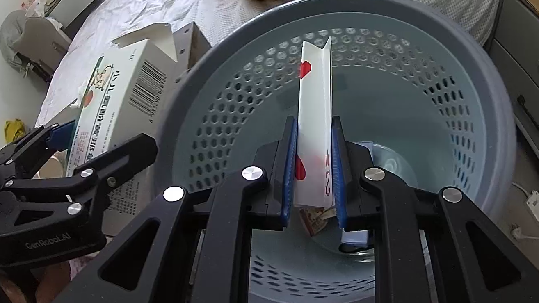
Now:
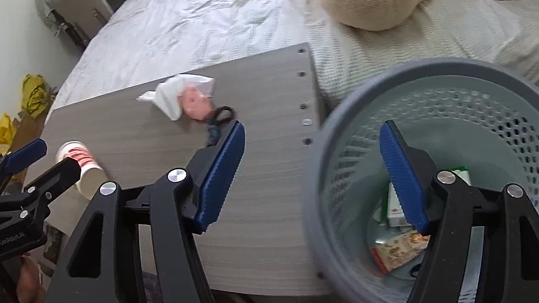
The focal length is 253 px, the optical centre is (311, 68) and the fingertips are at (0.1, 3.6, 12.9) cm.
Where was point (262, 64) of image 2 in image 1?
[155, 52]
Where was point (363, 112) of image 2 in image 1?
[222, 69]
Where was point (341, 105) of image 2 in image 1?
[195, 66]
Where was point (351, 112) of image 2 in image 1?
[204, 71]
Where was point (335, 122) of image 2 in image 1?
[182, 83]
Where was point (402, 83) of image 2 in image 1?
[269, 29]
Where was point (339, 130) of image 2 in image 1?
[190, 92]
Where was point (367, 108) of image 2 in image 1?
[227, 63]
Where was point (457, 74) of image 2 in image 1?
[336, 11]
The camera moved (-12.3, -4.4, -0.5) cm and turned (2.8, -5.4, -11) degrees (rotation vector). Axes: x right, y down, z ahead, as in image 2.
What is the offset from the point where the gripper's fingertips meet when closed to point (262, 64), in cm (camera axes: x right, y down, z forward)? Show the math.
In image 1: (155, 52)
Lens distortion: too large to triangulate
Estimated depth ≈ 35.1 cm
Right of the camera ≈ -7.0 cm
Down from the camera ≈ -0.5 cm
From the fingertips = (right, down, depth) - fingertips = (-7.0, -0.5, 35.1) - (0.1, 3.6, 12.9) = (-7.1, -4.1, 22.2) cm
If I closed now, would that point be between the fingertips? no
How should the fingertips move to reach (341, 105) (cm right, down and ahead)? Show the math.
In image 1: (195, 66)
Lens distortion: too large to triangulate
Estimated depth ≈ 23.9 cm
Right of the camera = (x - centre x) * depth / focal length = (341 - 311) * 23.9 / 253 = 2.8 cm
Down from the camera = (y - centre y) * depth / focal length = (105 - 68) * 23.9 / 253 = 3.5 cm
From the fingertips = (right, down, depth) - fingertips = (2.8, 3.5, 23.9) - (0.1, 3.6, 12.9) = (2.7, -0.1, 11.0) cm
If I closed now, would that point be between the fingertips? no
